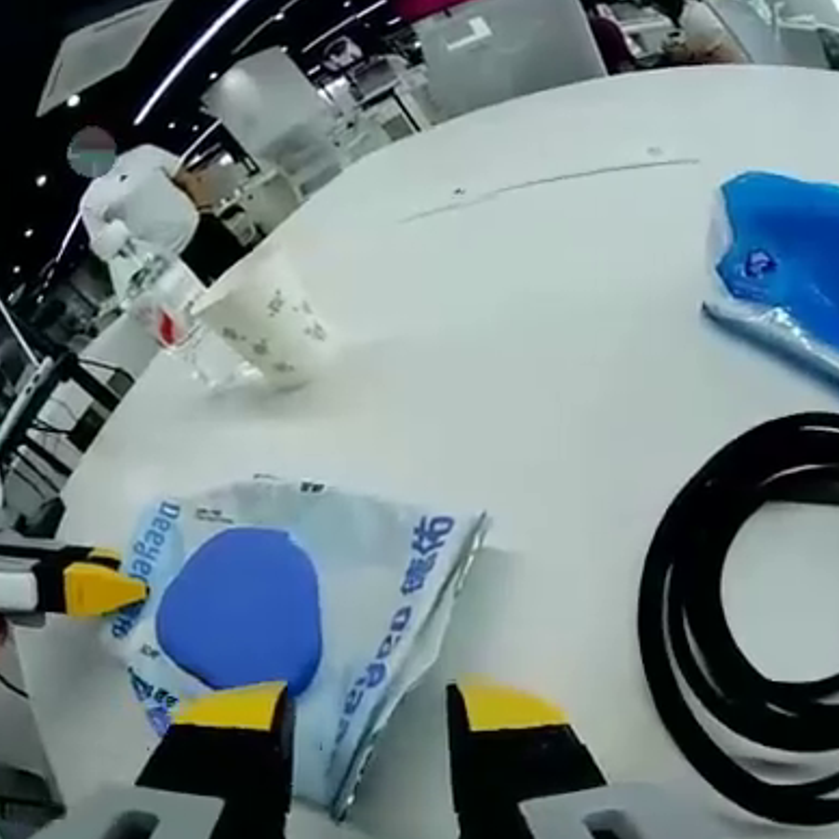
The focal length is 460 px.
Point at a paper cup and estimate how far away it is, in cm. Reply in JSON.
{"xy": [258, 305], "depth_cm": 25.6}
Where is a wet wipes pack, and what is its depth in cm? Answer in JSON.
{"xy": [310, 587], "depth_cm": 17.9}
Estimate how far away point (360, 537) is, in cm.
17.5
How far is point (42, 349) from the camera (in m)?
0.611
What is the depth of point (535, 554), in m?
0.143
